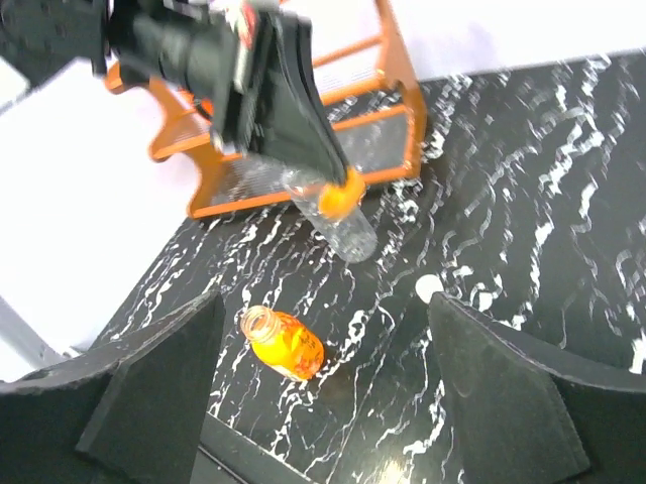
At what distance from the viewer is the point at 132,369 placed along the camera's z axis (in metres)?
0.08

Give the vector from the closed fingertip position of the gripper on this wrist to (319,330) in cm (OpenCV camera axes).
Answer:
(-0.8, 9.4, 38.7)

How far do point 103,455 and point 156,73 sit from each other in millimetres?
302

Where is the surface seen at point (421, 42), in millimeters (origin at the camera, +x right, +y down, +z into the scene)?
(172, -372, 717)

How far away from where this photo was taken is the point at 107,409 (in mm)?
69

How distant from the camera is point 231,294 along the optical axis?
66.3cm

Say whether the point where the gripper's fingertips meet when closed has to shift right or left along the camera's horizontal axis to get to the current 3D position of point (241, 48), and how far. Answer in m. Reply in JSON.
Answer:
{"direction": "left", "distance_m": 0.054}

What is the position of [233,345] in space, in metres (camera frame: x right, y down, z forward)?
(-0.140, 0.149, 0.593)

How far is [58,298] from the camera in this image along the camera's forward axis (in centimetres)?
77.4

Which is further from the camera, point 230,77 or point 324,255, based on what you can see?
point 324,255

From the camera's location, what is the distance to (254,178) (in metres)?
0.85

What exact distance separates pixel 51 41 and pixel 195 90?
3.72 inches

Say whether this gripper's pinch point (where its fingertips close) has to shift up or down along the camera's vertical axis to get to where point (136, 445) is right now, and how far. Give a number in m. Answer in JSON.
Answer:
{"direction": "down", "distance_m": 0.021}

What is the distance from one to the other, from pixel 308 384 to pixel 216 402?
0.15m

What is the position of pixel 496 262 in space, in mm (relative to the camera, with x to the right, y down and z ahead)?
(204, 20, 475)

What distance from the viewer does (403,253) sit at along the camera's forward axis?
54.7 centimetres

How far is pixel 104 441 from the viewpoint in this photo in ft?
0.22

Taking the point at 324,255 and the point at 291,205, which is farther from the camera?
the point at 291,205

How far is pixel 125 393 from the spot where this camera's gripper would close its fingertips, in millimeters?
84

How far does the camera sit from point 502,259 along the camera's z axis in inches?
18.62

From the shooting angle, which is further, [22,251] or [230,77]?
[22,251]

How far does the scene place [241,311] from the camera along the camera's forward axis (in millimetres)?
630

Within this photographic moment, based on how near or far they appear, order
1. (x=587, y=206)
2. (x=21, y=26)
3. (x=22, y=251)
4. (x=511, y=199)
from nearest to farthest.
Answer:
(x=21, y=26), (x=587, y=206), (x=511, y=199), (x=22, y=251)

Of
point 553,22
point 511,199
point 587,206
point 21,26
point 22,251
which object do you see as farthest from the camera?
point 22,251

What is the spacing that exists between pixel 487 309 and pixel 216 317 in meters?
0.38

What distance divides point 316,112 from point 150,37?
0.13 metres

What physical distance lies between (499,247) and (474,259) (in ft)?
0.11
